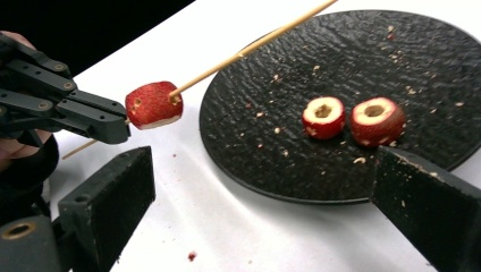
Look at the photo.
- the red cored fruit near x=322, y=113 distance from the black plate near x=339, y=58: 8cm
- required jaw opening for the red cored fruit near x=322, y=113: 3cm
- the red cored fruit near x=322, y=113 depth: 18cm
